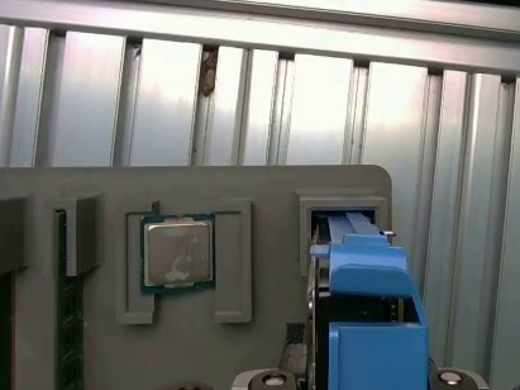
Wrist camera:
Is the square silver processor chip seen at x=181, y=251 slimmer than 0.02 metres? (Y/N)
N.

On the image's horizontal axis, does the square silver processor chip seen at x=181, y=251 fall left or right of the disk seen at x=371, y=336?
Left.

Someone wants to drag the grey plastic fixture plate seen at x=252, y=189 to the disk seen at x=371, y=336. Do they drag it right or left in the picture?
Right.

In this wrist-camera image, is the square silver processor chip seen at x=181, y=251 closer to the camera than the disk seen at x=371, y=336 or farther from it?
Farther.

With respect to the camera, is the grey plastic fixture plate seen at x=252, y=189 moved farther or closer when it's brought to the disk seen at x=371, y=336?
Closer.

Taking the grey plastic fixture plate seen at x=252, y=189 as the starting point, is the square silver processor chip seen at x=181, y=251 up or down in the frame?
Down.

